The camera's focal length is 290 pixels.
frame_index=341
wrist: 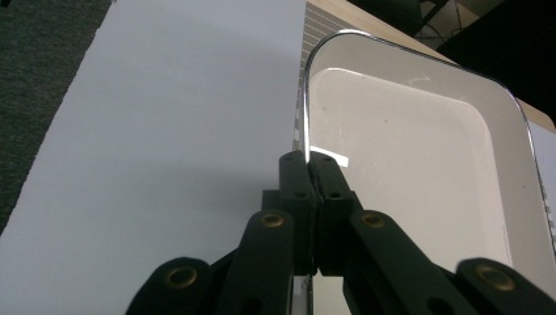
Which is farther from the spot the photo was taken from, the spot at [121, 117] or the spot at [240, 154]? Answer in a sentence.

Between the spot at [121, 117] and the spot at [240, 154], the one lying at greater depth is the spot at [240, 154].

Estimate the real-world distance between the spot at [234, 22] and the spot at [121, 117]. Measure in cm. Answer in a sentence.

Measured in 3D, the distance from the spot at [234, 22] to the spot at [121, 117] is 14.6 centimeters.

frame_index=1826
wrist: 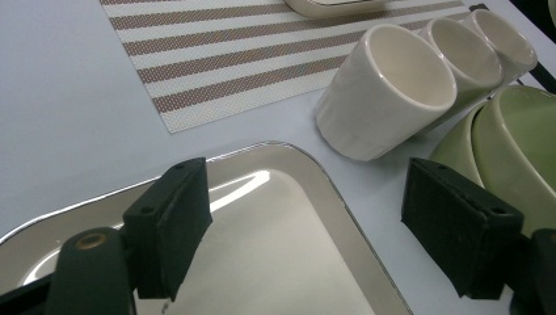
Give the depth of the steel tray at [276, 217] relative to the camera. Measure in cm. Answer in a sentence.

The camera depth at the steel tray at [276, 217] is 16.0 centimeters.

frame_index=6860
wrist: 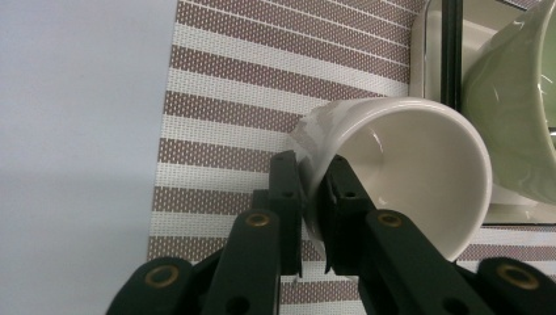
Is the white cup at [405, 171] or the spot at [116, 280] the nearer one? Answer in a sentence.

From the camera's viewpoint, the closer of the white cup at [405, 171] and the spot at [116, 280] is the spot at [116, 280].

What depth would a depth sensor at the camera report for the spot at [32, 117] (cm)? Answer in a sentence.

The spot at [32, 117] is at a depth of 11.8 centimeters.

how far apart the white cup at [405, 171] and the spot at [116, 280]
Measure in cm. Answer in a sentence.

The white cup at [405, 171] and the spot at [116, 280] are 15.5 centimeters apart.

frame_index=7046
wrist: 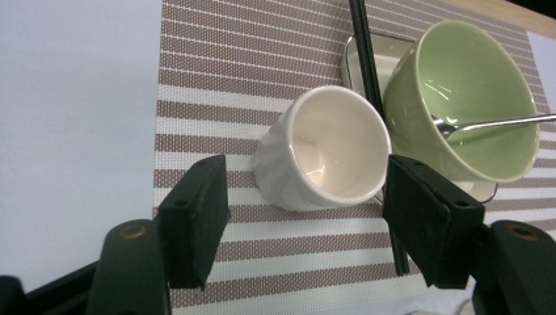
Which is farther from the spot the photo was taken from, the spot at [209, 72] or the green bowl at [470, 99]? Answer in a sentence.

In terms of distance to the camera, between the spot at [209, 72] and the green bowl at [470, 99] the larger belongs to the green bowl at [470, 99].

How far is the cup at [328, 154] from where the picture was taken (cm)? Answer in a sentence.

The distance between the lens and the cup at [328, 154] is 20.7 centimeters.

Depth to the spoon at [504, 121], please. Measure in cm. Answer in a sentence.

The z-distance from the camera to the spoon at [504, 121] is 22.2 centimeters.

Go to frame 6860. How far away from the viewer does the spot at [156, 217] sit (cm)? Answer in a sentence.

The distance between the lens and the spot at [156, 217] is 13.2 centimeters.

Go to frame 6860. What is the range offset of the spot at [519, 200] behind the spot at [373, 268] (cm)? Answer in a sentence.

The depth of the spot at [519, 200] exceeds that of the spot at [373, 268] by 14.4 centimeters.

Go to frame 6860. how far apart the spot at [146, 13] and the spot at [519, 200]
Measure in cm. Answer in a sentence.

The distance of the spot at [146, 13] from the spot at [519, 200] is about 27.7 centimeters.

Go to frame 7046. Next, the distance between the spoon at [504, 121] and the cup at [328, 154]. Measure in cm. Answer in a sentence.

Measured point to point, the spoon at [504, 121] and the cup at [328, 154] are 14.5 centimeters apart.

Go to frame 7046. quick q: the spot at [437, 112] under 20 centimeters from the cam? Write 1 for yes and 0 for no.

0

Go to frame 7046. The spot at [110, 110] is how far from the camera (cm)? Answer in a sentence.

The spot at [110, 110] has a depth from the camera of 17.2 centimeters.

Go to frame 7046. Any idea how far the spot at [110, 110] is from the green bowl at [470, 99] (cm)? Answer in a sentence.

The spot at [110, 110] and the green bowl at [470, 99] sit about 27.9 centimeters from each other.

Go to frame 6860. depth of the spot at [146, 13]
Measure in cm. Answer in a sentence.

The camera is separated from the spot at [146, 13] by 13.4 centimeters.

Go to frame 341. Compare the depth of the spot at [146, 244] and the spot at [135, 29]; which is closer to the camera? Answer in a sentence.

In the depth comparison of the spot at [146, 244] and the spot at [135, 29], the closer one is the spot at [146, 244].

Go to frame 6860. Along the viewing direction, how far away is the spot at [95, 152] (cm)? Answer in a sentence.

The estimated depth of the spot at [95, 152] from the camera is 12.5 centimeters.

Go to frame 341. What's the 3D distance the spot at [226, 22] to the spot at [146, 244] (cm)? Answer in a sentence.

The segment joining the spot at [226, 22] and the spot at [146, 244] has a length of 21.3 centimeters.

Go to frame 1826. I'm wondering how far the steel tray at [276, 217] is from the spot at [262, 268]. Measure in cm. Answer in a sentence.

The straight-line distance between the spot at [262, 268] and the steel tray at [276, 217] is 2.8 centimeters.

